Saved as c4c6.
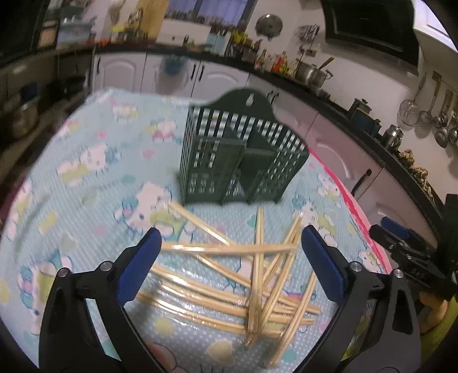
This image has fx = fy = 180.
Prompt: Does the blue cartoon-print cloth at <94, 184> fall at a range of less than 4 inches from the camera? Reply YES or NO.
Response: NO

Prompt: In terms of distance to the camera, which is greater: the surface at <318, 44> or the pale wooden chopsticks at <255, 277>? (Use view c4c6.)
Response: the surface at <318, 44>

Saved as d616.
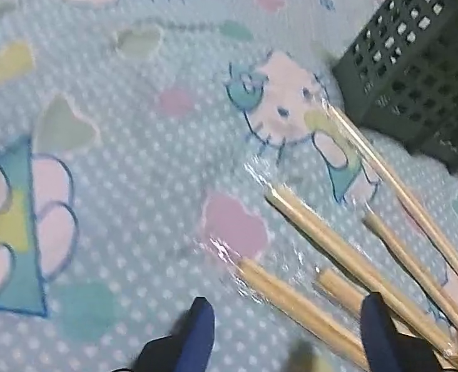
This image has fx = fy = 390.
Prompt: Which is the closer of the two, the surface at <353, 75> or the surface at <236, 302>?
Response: the surface at <236, 302>

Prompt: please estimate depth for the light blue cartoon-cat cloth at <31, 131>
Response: 5.5 inches

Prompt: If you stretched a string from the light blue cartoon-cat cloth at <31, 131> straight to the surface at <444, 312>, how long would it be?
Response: 8.6 inches

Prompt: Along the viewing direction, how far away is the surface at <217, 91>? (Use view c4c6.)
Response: 49.7 inches

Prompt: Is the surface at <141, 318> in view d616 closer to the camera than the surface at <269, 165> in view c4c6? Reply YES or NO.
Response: YES

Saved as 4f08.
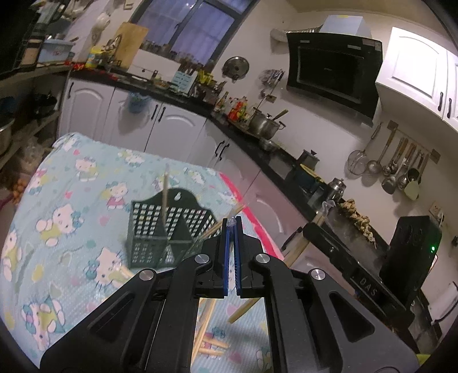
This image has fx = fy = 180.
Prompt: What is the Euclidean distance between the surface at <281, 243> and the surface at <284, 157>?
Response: 31.8 inches

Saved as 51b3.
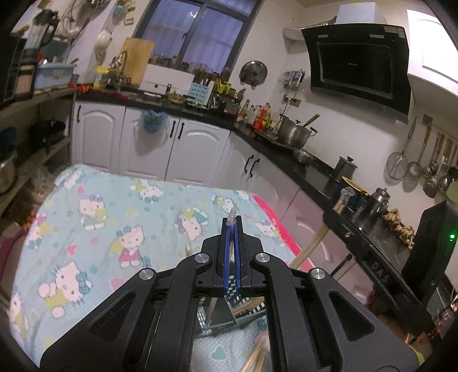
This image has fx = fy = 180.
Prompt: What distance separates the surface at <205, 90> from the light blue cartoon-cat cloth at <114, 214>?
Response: 61.7 inches

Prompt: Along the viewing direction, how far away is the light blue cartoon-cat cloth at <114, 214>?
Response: 14.8 inches

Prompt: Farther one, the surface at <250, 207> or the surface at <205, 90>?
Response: the surface at <205, 90>

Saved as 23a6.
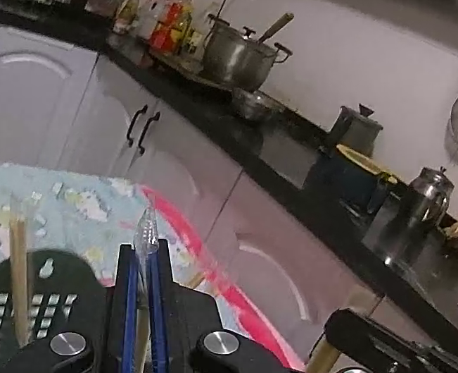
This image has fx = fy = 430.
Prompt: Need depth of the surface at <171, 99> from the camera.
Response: 42.0 inches

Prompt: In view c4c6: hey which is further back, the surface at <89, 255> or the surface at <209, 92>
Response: the surface at <209, 92>

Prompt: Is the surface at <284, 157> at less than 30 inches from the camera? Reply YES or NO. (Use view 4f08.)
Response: NO

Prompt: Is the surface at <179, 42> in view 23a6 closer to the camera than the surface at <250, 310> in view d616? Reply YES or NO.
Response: NO

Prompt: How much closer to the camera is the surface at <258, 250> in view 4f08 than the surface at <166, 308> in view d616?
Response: 1.5 inches

